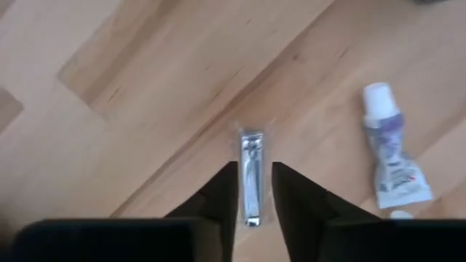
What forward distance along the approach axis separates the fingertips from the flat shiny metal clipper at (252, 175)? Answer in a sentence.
Looking down the gripper's axis, the fingertips are behind the flat shiny metal clipper at (252, 175) by 55 millimetres.
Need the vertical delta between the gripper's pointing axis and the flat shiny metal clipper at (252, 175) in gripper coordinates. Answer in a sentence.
For the arm to point straight at the flat shiny metal clipper at (252, 175), its up/down shift in the gripper's own frame is 32 millimetres down.
